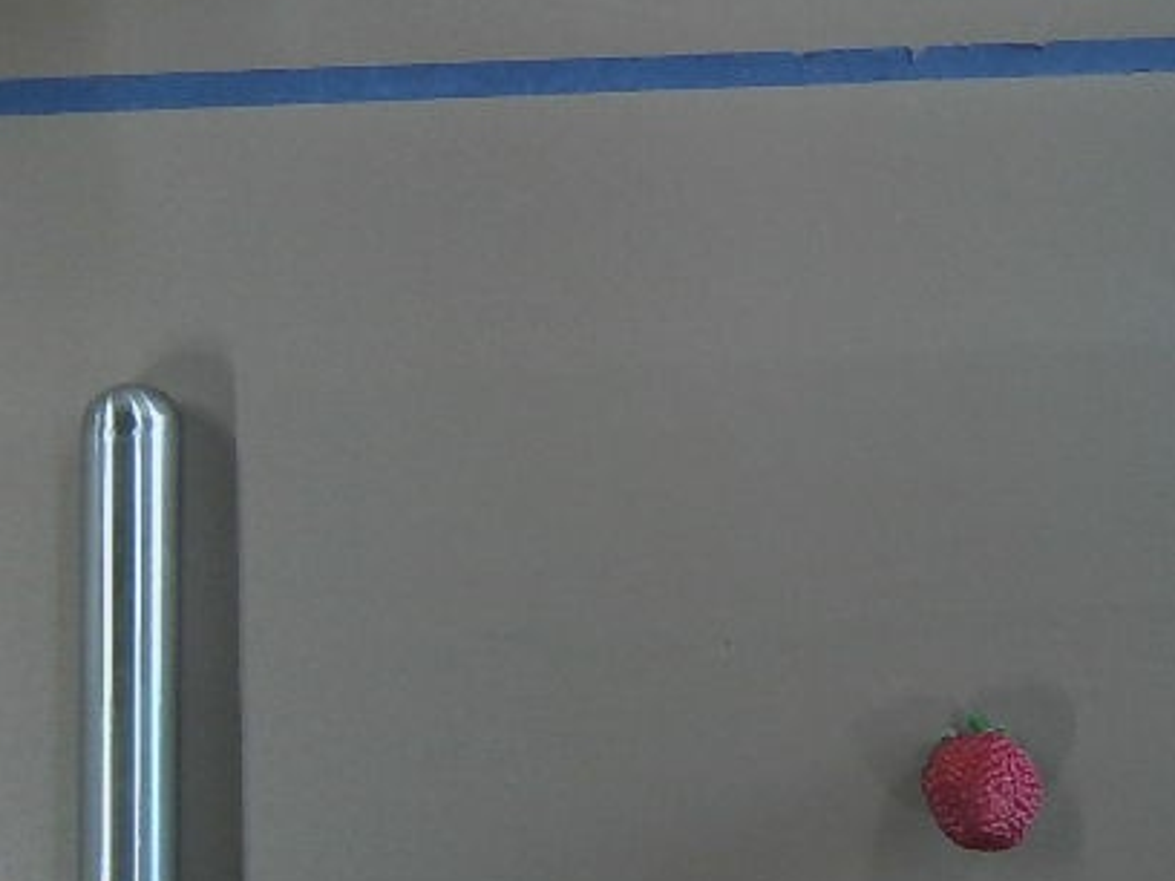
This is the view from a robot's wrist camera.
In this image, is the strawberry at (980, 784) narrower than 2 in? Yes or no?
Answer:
Yes
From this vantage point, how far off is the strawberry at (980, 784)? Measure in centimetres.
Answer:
34.2
